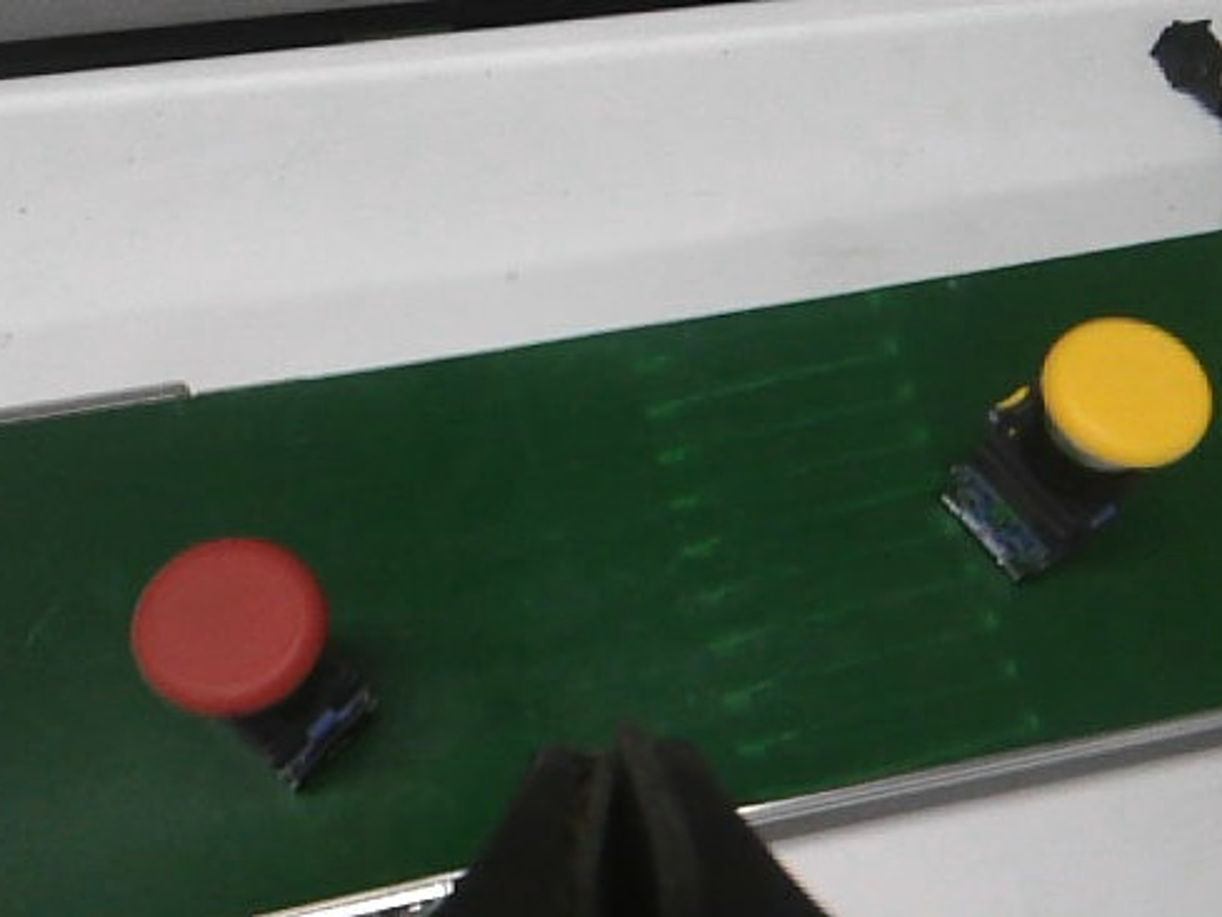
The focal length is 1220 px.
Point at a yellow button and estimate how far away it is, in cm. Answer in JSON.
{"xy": [1123, 386], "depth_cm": 28.7}
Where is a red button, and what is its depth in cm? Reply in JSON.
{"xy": [231, 618], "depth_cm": 26.1}
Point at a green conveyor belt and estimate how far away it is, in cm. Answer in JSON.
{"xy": [668, 525], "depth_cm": 34.4}
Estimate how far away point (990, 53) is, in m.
0.500
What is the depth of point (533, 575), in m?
0.336
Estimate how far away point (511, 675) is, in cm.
32.6
